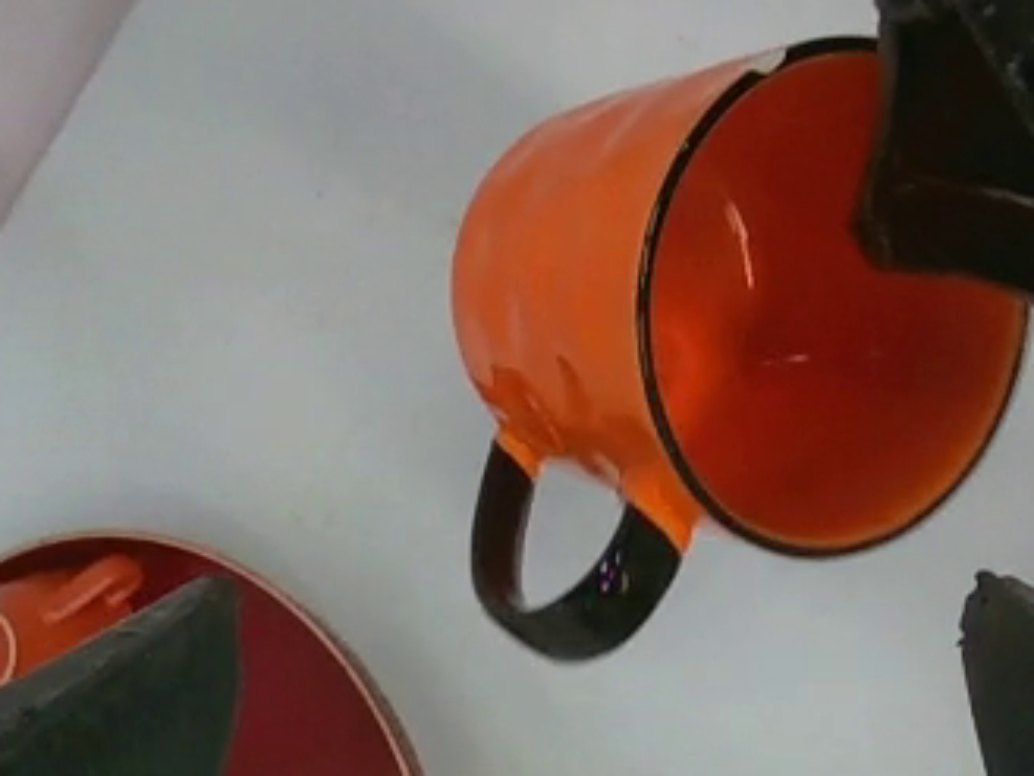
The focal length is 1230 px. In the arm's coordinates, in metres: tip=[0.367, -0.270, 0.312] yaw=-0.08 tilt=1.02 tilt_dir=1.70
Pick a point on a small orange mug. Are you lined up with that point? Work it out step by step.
Small orange mug: pixel (36, 617)
Where the gripper would land if lowered vertically: (887, 597)
Gap right in the picture ≈ -0.325 m
Gap up in the picture ≈ -0.005 m
Picture right, in the arm's axes = (cos(yaw), sin(yaw)) = (cos(-0.08), sin(-0.08)) = (0.997, -0.080)
Picture up, in the arm's axes = (-sin(yaw), cos(yaw)) = (0.080, 0.997)
Move = gap right * picture right + gap up * picture up = -0.325 * (0.997, -0.080) + (-0.005) * (0.080, 0.997) = (-0.324, 0.021) m
Target = tip + move = (0.367, -0.270) + (-0.324, 0.021) = (0.043, -0.249) m
Distance to move = sqrt((-0.324)^2 + 0.021^2) = 0.325 m
Lined up (within 0.02 m)? 0.325 >= 0.02, so no
